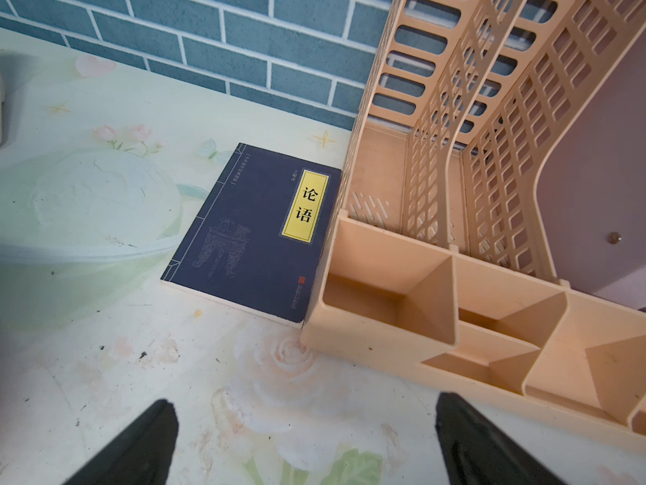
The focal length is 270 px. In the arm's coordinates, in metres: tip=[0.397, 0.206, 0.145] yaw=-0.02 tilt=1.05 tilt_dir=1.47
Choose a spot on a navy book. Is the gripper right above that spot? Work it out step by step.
Navy book: at (245, 256)
Going straight down, the gripper lands at: (278, 426)
Gap right in the picture ~ -0.039 m
Gap up in the picture ~ 0.130 m
Picture right, in the arm's axes = (cos(yaw), sin(yaw)) = (cos(-0.02), sin(-0.02)) = (1.000, -0.020)
Picture up, in the arm's axes = (-sin(yaw), cos(yaw)) = (0.020, 1.000)
Move = gap right * picture right + gap up * picture up = -0.039 * (1.000, -0.020) + 0.130 * (0.020, 1.000) = (-0.036, 0.131) m
Target = tip + move = (0.397, 0.206) + (-0.036, 0.131) = (0.361, 0.337) m
Length of the move = sqrt((-0.036)**2 + 0.131**2) = 0.136 m
Lined up (within 0.02 m)? 0.136 >= 0.02, so no
